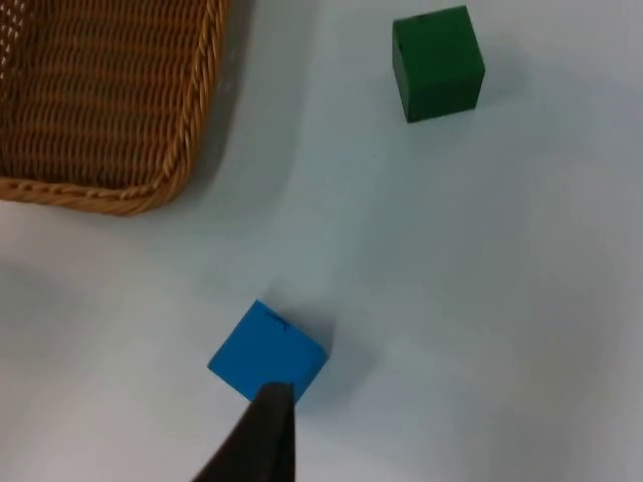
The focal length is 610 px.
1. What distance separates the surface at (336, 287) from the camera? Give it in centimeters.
40.4 cm
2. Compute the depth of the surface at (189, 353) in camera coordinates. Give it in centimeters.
40.3 cm
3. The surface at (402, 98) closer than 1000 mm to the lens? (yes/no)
Yes
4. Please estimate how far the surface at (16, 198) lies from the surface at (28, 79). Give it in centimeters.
12.9 cm
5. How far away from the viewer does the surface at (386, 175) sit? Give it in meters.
0.421 m
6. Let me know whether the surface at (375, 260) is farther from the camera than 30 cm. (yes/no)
Yes
